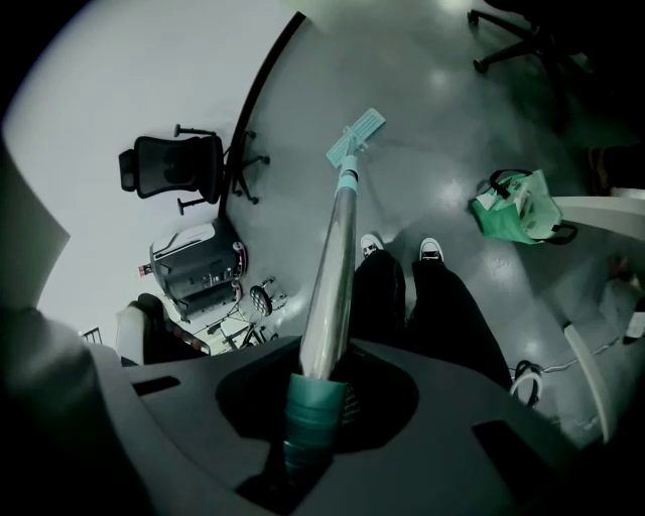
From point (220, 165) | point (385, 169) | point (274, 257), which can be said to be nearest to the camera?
point (385, 169)

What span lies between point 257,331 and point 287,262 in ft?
6.214

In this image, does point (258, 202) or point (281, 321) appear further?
point (281, 321)

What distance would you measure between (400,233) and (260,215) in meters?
1.200

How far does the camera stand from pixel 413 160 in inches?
20.94

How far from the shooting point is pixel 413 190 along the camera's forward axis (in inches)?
22.69

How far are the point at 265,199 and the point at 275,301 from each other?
997 millimetres

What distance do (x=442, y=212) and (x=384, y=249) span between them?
323mm

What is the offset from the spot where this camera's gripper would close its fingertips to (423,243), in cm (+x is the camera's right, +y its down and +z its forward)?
(46.2, -12.5, 50.2)

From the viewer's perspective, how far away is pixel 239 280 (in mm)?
2196

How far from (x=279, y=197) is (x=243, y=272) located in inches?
48.53

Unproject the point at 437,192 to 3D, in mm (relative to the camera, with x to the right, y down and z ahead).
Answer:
(483, -278, 517)

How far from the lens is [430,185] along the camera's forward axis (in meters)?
0.526

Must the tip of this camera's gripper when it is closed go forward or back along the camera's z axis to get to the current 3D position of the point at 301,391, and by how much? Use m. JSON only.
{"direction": "back", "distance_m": 0.042}

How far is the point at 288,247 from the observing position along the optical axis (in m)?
1.213

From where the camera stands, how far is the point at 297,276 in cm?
124.9

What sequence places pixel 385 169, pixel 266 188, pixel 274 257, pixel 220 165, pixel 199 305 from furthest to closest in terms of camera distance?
1. pixel 199 305
2. pixel 274 257
3. pixel 266 188
4. pixel 220 165
5. pixel 385 169

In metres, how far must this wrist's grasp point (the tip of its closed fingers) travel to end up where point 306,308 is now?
1.271

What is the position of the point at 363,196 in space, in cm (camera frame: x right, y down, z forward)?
(20.7, -32.2, 72.5)

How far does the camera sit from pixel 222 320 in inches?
89.01

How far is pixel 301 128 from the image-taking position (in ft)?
2.642

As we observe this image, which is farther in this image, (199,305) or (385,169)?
(199,305)

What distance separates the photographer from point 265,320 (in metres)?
2.046

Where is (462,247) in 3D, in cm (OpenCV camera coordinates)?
(59.6, -5.1, 51.4)

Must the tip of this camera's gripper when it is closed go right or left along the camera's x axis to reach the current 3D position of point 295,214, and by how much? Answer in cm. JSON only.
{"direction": "left", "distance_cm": 18.4}

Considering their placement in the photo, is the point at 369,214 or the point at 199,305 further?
the point at 199,305

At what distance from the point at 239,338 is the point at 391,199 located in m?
3.302
